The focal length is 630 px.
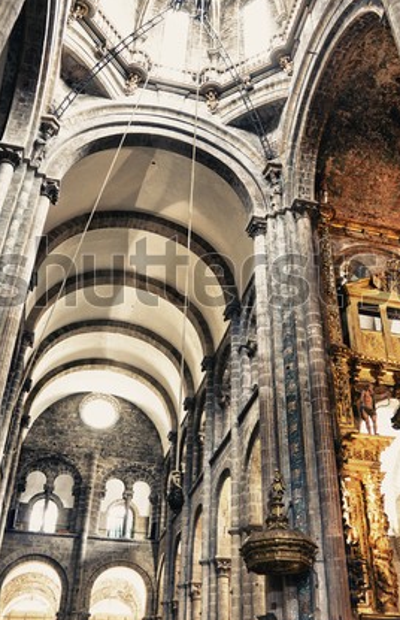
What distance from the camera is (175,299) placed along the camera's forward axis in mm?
19297

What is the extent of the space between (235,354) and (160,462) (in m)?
12.7

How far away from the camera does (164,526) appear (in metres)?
23.4

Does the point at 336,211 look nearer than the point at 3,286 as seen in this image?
No

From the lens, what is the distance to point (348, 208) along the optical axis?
13.4 m

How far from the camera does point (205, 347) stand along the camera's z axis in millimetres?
18513

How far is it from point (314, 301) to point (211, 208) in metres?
5.77

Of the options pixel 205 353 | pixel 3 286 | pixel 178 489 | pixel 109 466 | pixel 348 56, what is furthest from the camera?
pixel 109 466

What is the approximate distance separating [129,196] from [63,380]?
35.8 ft

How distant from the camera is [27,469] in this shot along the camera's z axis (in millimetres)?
24923

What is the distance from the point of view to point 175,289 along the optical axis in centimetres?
1938

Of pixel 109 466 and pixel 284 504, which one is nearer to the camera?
pixel 284 504

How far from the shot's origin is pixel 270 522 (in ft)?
29.7

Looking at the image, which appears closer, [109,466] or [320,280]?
[320,280]

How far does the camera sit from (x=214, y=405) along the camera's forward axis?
17506mm

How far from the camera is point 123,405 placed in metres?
27.3

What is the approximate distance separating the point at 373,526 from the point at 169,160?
9558 mm

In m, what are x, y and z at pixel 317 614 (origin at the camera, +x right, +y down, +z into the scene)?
(1.62, 4.18, 8.78)

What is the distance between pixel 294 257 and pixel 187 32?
26.7 feet

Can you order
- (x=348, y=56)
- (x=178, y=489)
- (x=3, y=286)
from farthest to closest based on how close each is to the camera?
(x=178, y=489) → (x=348, y=56) → (x=3, y=286)

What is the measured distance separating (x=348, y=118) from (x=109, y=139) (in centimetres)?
523

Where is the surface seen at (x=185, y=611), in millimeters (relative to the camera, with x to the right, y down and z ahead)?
(-360, 7985, 17153)

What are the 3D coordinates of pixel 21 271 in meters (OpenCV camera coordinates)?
(-2.71, -0.60, 9.81)
